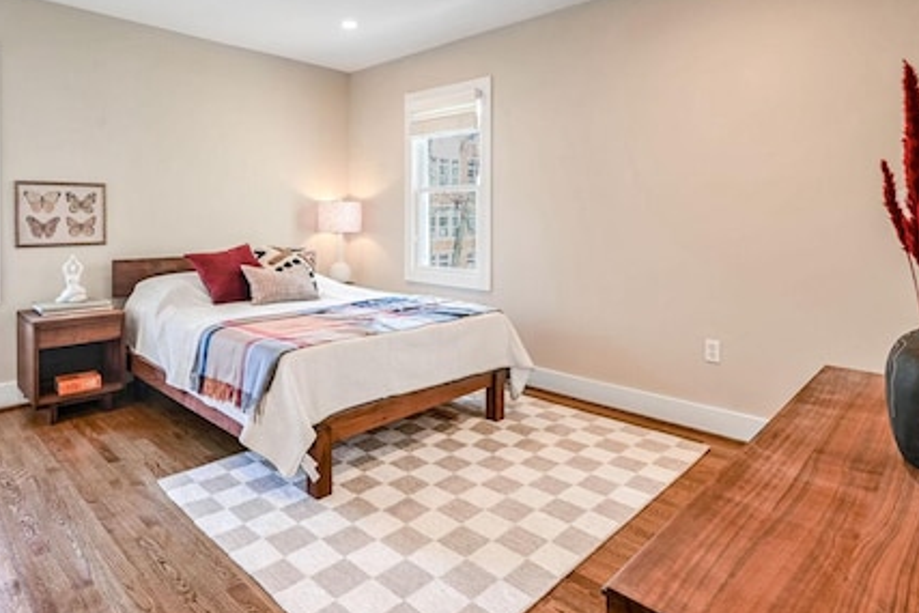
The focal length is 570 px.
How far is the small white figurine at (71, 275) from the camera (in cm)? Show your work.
Opposite edges: (74, 254), (65, 303)
Physical size ≈ 32.3 cm
Apparent size = sqrt((74 - 65)^2 + (303 - 254)^2) = 50 px
Depth = focal length * physical size / apparent size = 570 * 32.3 / 50 = 368.2 cm
